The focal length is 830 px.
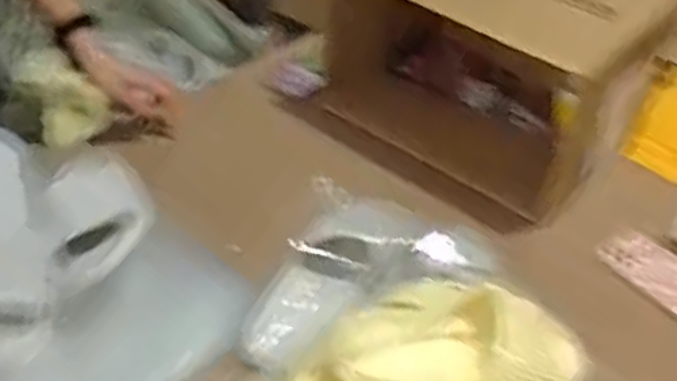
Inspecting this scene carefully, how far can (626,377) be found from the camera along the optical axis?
3.485 feet

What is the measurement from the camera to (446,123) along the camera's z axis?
4.118 feet

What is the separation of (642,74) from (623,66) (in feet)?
0.22

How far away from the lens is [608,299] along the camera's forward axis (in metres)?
1.08

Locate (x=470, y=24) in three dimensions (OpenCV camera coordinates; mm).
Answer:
(188, -235, 1157)

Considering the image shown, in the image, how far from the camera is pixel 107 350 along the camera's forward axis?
38.02 inches

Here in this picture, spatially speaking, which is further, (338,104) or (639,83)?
(338,104)

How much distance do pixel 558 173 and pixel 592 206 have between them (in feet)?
0.23

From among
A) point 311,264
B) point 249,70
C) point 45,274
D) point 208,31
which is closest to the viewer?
point 45,274

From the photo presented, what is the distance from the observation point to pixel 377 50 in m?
1.23

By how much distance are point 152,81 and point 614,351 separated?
76.0cm

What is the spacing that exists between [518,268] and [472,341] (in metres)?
0.40

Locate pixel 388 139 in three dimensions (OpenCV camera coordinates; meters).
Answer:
(0.079, -0.079, 1.291)

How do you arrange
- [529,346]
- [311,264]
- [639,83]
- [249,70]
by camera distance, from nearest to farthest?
1. [529,346]
2. [311,264]
3. [639,83]
4. [249,70]

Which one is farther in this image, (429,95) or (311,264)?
(429,95)

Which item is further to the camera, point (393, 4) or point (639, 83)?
point (393, 4)

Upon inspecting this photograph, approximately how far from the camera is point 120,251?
2.940 ft

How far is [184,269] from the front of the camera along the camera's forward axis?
1.00 meters

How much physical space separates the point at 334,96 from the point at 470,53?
0.22m

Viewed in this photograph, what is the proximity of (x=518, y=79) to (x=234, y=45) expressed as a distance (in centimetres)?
53.9

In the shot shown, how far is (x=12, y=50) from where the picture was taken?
1.32 m

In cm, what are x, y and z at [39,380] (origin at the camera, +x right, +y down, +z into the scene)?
(-31.5, 20.1, 92.5)

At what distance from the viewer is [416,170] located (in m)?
1.30
